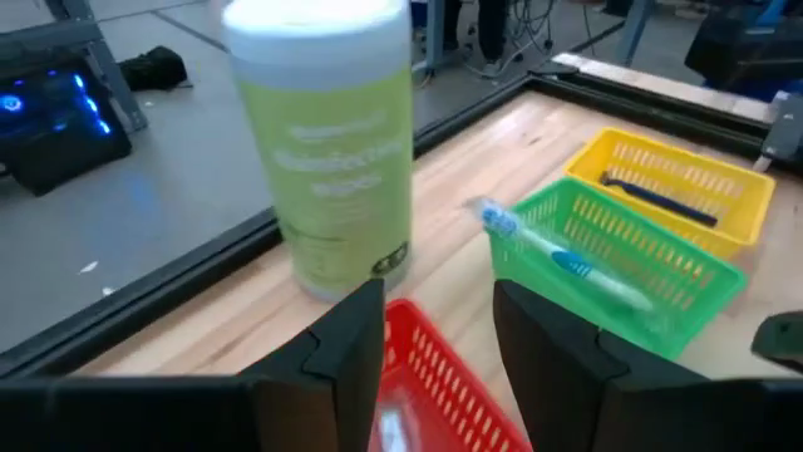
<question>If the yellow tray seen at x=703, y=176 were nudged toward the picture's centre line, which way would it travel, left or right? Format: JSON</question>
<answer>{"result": "left"}</answer>
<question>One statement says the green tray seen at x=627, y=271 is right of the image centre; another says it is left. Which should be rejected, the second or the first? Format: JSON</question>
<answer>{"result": "the second"}</answer>
